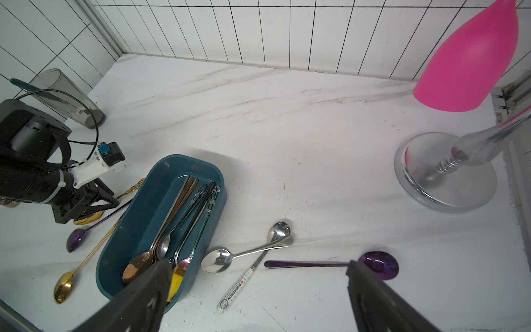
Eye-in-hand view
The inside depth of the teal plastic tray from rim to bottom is 6.0 centimeters.
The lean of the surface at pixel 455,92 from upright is 13°.
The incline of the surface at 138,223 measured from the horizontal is 83°.
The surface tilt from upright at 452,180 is 88°.
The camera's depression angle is 62°.
